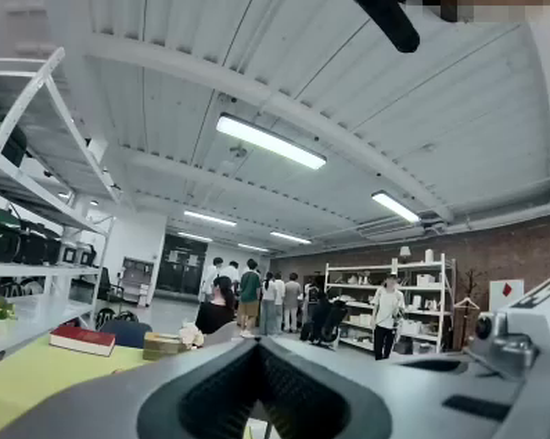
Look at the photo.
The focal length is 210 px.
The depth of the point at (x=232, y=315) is 6.0 ft.
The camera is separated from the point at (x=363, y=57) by 4.6 ft.
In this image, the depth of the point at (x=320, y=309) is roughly 11.4 ft.
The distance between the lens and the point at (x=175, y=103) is 6.6 ft.
